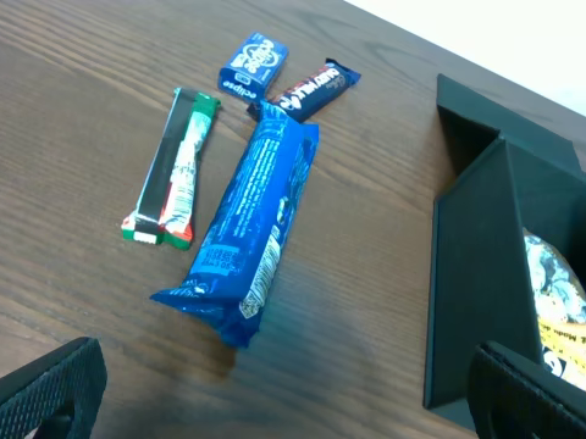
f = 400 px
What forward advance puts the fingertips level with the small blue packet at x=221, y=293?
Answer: 3.2 inches
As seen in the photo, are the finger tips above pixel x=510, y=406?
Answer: Yes
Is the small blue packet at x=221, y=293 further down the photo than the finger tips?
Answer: No
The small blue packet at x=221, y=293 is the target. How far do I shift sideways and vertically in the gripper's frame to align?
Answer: Left by 1.1 inches, then down by 1.6 inches
